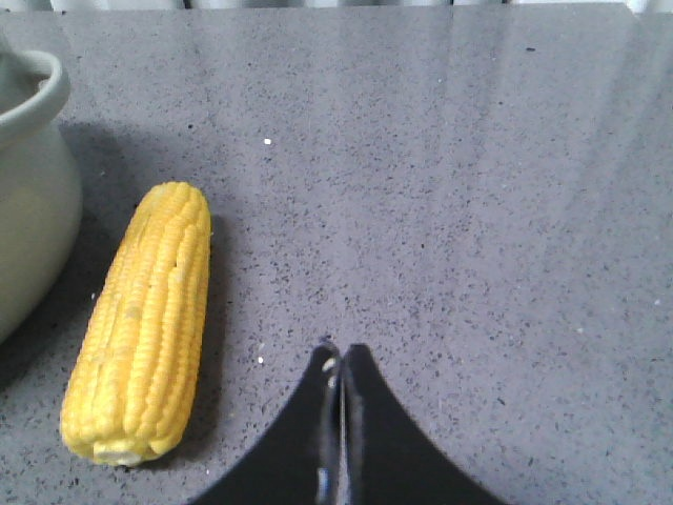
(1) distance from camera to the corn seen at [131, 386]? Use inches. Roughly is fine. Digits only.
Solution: 8
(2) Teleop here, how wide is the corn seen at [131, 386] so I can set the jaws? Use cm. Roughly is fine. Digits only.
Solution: 5
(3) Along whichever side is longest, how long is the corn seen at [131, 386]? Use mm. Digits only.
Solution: 151
